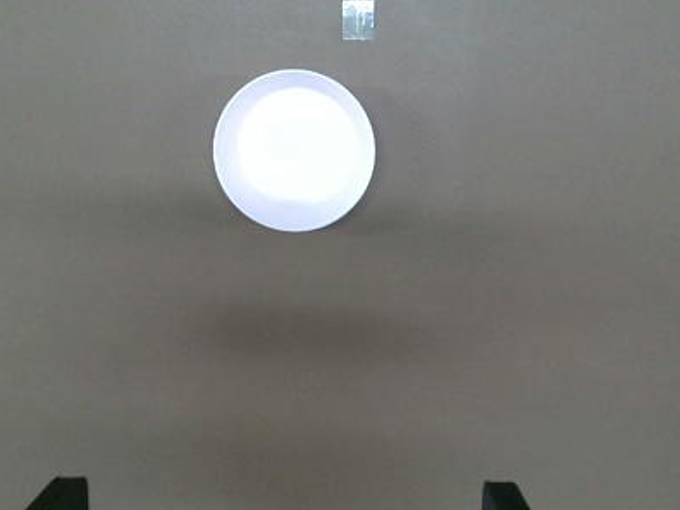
Q: What's the distance from my viewpoint to the spot at [377, 61]? Roughly is fine. Use a full sentence.
A: The range from the camera to the spot at [377, 61] is 514 mm.
Q: What distance is there between the spot at [104, 76] and the spot at [350, 100]? Roughly is fine. Use a full sentence.
A: A straight line from the spot at [104, 76] to the spot at [350, 100] would be 194 mm long.
Q: Let me know how far beyond the spot at [350, 100] the spot at [107, 457] sits along the viewing direction. Roughly is fine. Use a full sentence.
A: Subtracting the depth of the spot at [350, 100] from that of the spot at [107, 457] gives 92 mm.
Q: What's the camera depth reading for the spot at [119, 154]? Roughly is fine. Use a full sentence.
A: The image puts the spot at [119, 154] at a depth of 531 mm.
Q: Range to the spot at [307, 186]? Roughly is fine. Answer in a sentence.
A: The distance from the camera to the spot at [307, 186] comes out to 533 mm.
Q: Judge whether the spot at [104, 76] lies more than 1200 mm away from the camera.
A: No
Q: Guess how far the spot at [520, 374] is from the lens. Roughly is fine. Use a full sentence.
A: The spot at [520, 374] lies at roughly 578 mm from the camera.
